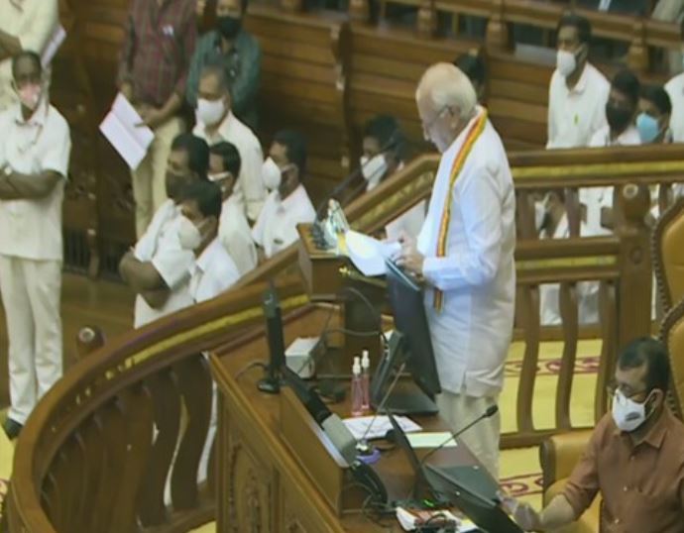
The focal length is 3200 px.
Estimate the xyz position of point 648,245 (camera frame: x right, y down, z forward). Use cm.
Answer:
(113, -8, 1181)

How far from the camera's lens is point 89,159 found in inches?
806

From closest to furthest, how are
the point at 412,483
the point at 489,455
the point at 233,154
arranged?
the point at 412,483
the point at 489,455
the point at 233,154

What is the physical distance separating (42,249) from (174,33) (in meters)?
3.68

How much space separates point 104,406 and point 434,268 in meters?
1.56

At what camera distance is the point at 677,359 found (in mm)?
9293

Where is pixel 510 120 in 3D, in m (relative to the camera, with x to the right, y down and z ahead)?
(0.89, -0.77, 16.91)

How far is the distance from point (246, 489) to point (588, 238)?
269cm

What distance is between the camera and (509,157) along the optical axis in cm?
1261

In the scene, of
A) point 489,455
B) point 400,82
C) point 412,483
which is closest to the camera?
point 412,483

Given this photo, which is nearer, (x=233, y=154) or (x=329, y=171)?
(x=233, y=154)

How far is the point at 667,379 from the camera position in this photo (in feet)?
27.4

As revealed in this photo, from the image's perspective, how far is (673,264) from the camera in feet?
33.3

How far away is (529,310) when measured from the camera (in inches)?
475

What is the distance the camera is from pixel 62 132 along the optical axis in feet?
47.2

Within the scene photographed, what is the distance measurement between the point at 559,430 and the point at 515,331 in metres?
1.51

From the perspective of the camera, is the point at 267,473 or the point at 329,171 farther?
the point at 329,171

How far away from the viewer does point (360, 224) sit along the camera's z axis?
12.3 m

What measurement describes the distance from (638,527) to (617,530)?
0.12 meters

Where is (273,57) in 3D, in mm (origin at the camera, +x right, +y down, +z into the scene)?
(-402, -1216, 18642)

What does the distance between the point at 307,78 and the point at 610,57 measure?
7.02 ft

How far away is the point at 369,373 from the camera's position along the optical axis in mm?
9063

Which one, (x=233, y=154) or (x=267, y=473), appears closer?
(x=267, y=473)
